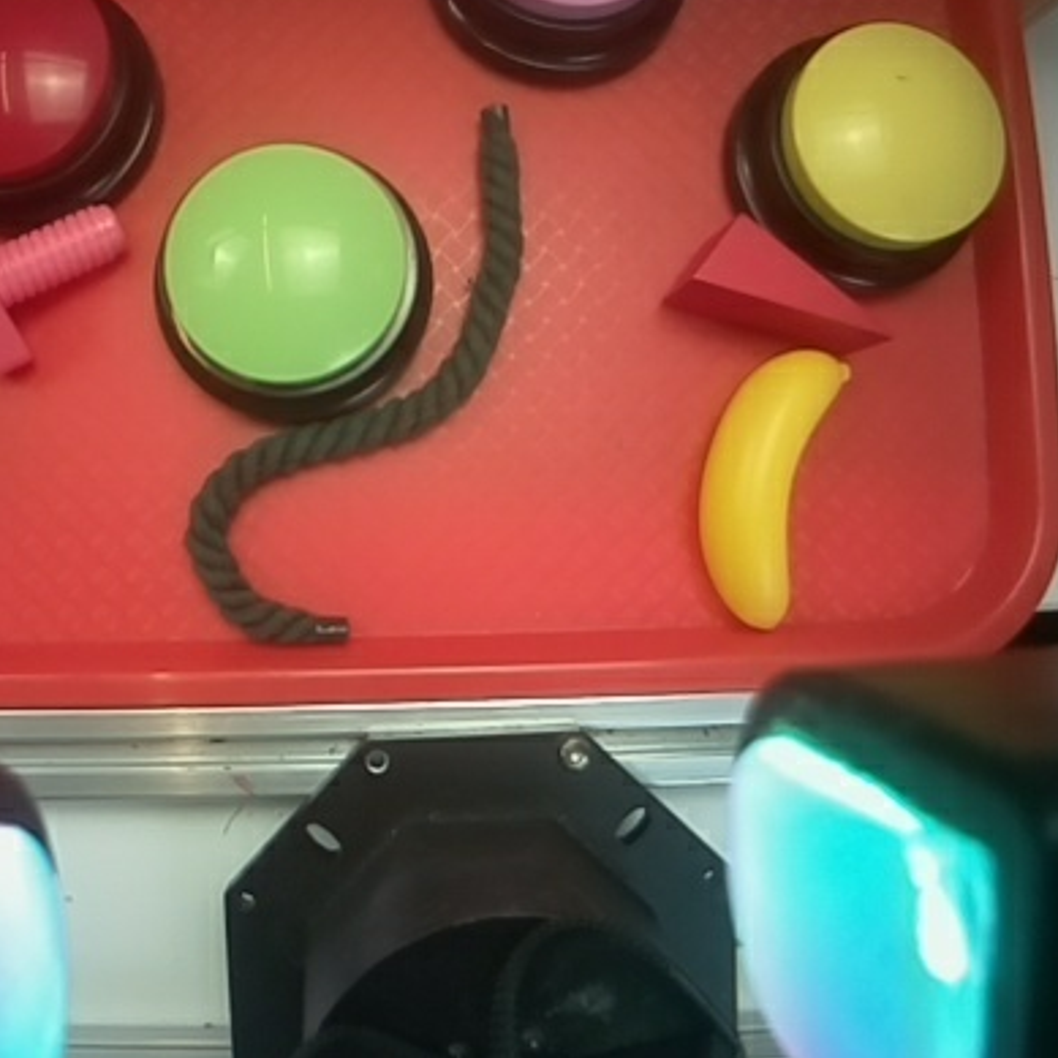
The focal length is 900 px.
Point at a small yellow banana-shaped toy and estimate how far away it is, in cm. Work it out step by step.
Pixel: (771, 488)
Opposite edges: (727, 608), (794, 353)
Apparent size = sqrt((794 - 727)^2 + (608 - 353)^2) = 264 px
Actual size ≈ 8.2 cm
Depth = focal length * actual size / apparent size = 900 * 8.2 / 264 = 28.0 cm
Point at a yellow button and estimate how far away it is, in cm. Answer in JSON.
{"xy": [888, 137], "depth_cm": 25.8}
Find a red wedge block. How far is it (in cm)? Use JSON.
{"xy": [765, 289], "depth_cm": 26.3}
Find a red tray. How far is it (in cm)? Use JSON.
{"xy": [422, 618], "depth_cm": 28.6}
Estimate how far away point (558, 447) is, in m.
0.289
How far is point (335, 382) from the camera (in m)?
0.265
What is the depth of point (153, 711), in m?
0.278
